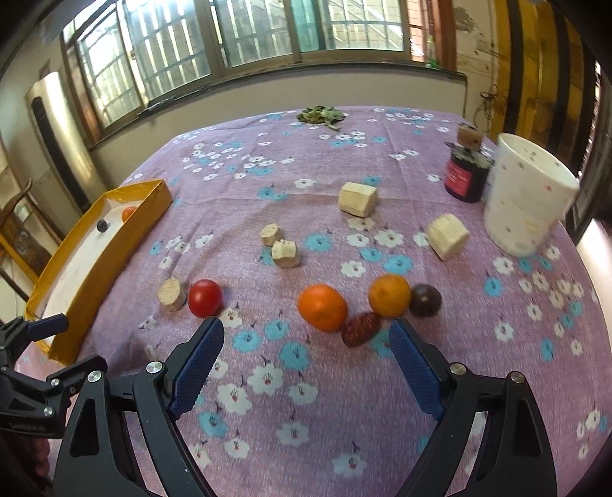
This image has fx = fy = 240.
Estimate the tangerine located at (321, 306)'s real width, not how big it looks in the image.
approx. 35 millimetres
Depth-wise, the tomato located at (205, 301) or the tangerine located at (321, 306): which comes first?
the tangerine
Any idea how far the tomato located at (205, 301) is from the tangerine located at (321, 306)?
approx. 95 millimetres
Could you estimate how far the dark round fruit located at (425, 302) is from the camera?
approx. 149 millimetres
